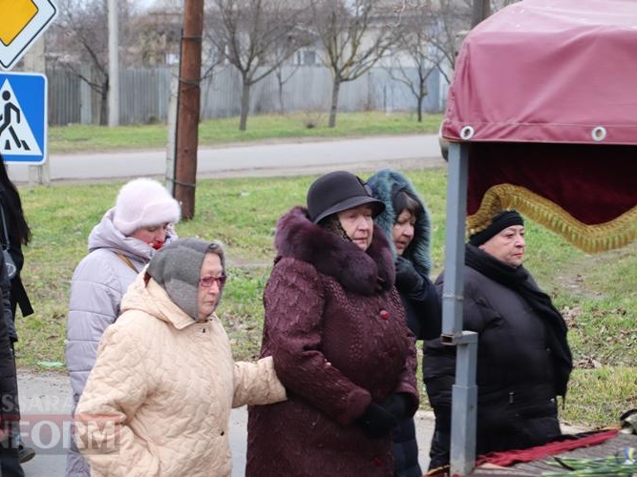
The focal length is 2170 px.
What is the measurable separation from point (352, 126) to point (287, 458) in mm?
61421

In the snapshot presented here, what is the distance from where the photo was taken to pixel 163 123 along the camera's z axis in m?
78.7

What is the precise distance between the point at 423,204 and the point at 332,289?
80.5 inches

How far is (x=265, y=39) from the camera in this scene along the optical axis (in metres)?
68.6

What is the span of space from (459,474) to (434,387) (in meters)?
1.31

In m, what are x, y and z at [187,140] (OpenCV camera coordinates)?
(-1.67, -1.25, 27.68)

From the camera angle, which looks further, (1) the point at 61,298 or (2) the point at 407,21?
(2) the point at 407,21

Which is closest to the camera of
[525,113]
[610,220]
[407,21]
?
[525,113]

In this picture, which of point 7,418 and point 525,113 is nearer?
point 525,113

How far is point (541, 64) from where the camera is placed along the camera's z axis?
25.2 feet

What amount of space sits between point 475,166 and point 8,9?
6.61 metres

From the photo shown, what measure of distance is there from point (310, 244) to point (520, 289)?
1.60m

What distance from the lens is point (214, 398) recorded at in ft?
27.4

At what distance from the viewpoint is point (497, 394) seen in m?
9.89

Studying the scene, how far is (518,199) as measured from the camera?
939 cm

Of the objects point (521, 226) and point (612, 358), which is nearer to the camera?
point (521, 226)

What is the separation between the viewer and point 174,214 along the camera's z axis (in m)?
10.0

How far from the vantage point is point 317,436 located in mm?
8953

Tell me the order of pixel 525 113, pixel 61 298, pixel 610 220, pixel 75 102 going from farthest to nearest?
1. pixel 75 102
2. pixel 61 298
3. pixel 610 220
4. pixel 525 113

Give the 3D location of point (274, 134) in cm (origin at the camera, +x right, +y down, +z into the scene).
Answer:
(-127, -299, 6271)

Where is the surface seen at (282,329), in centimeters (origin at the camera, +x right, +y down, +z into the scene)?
(-15, 37, 876)

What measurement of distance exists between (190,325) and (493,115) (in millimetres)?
1490

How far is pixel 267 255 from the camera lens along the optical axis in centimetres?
2595
